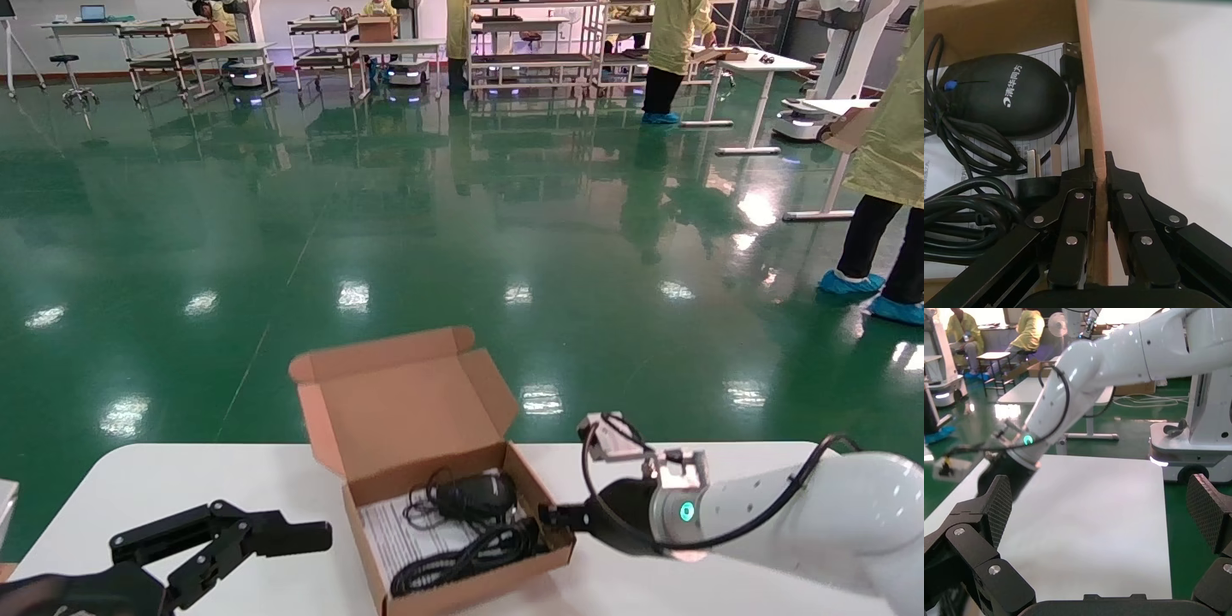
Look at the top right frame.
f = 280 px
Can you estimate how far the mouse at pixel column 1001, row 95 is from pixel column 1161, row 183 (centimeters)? Straight line: 13.2 cm.
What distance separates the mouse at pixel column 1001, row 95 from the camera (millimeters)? The camera is 182 mm from the mouse at pixel column 1001, row 95.
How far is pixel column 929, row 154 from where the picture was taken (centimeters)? Its depth is about 22.2 cm.
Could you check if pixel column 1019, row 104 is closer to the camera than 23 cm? Yes
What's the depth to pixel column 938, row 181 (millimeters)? The depth is 214 mm.
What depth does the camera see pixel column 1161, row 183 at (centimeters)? Roughly 21.3 cm.
